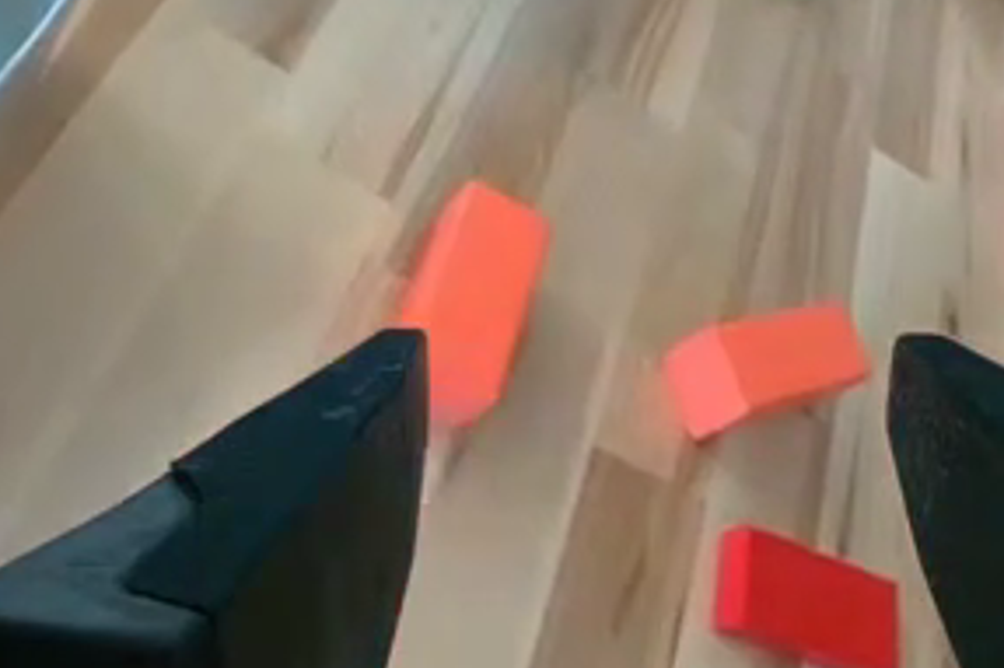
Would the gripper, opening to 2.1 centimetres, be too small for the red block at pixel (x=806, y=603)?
yes
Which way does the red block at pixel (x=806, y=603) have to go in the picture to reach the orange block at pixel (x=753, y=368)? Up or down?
up
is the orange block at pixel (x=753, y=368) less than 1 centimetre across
no
